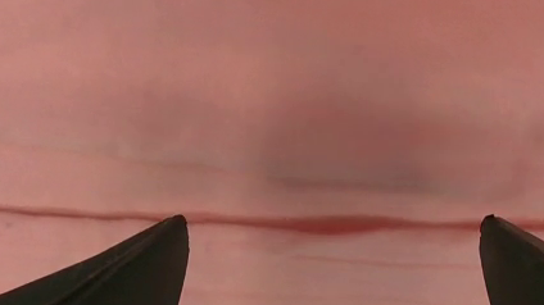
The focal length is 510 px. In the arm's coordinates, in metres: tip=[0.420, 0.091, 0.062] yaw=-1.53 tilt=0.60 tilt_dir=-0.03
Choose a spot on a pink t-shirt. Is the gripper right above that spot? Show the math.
Pink t-shirt: at (340, 44)
Going straight down, the gripper lands at: (328, 183)
Error right in the picture: about 0.004 m
Error up in the picture: about 0.052 m
Picture right, in the arm's axes = (cos(yaw), sin(yaw)) = (cos(-1.53), sin(-1.53)) = (0.041, -0.999)
Picture up, in the arm's axes = (-sin(yaw), cos(yaw)) = (0.999, 0.041)
Move = error right * picture right + error up * picture up = 0.004 * (0.041, -0.999) + 0.052 * (0.999, 0.041) = (0.052, -0.002) m
New position = tip + move = (0.420, 0.091) + (0.052, -0.002) = (0.472, 0.089) m
Length of the move = sqrt(0.052^2 + (-0.002)^2) = 0.052 m
Lined up (within 0.02 m)? 0.052 >= 0.02, so no
